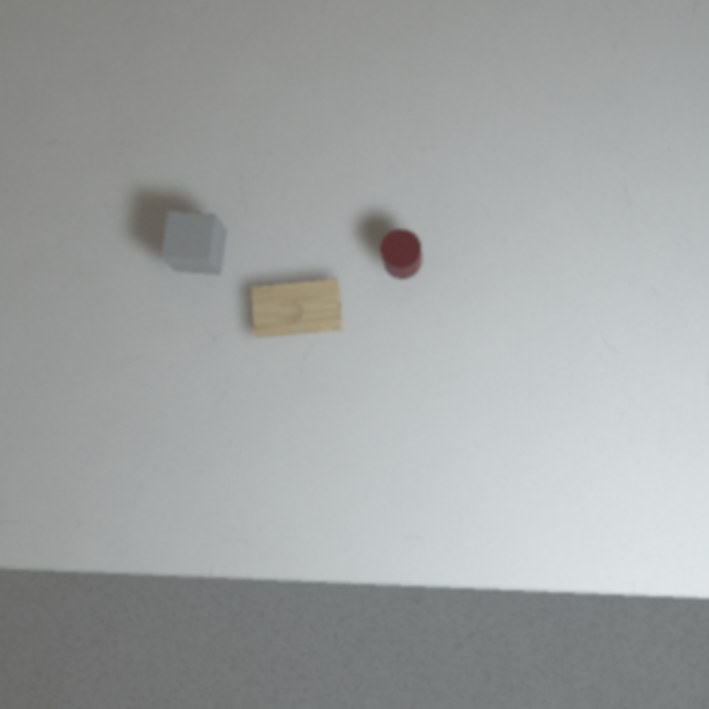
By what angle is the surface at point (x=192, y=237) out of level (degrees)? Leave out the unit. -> 0
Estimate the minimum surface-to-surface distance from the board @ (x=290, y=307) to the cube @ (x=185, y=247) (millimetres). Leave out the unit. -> 31
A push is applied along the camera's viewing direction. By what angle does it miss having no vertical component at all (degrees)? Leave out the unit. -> 78
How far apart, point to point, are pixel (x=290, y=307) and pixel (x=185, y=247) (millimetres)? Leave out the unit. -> 92
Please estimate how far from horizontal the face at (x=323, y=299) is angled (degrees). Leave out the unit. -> 0
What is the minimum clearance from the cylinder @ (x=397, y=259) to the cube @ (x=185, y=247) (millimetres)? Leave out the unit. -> 129
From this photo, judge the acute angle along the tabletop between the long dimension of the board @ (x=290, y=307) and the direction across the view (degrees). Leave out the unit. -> 5
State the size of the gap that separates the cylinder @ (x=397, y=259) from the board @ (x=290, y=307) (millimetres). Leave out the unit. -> 38
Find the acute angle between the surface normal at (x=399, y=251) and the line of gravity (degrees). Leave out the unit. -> 0
